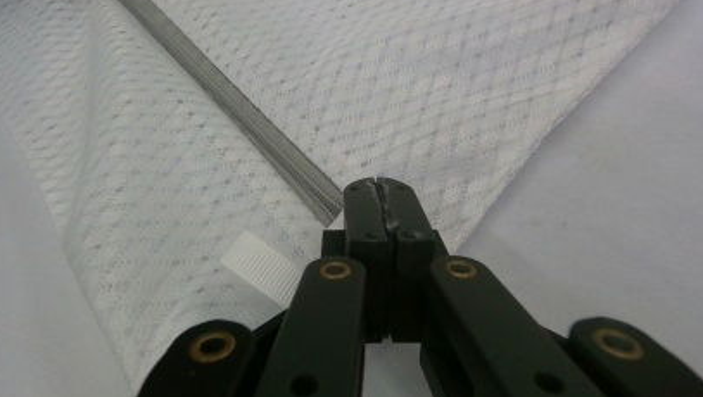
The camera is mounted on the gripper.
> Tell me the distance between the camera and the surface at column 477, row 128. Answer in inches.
~4.2 in.
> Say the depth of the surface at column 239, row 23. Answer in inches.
~6.9 in.
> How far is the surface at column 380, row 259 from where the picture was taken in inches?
~2.9 in.
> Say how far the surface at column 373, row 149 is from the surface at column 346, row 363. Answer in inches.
~2.9 in.
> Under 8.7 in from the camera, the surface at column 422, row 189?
Yes.
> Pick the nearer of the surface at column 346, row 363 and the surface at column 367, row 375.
The surface at column 346, row 363.
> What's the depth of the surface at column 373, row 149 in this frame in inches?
~4.5 in.
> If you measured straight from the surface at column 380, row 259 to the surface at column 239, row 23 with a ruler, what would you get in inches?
~5.8 in.
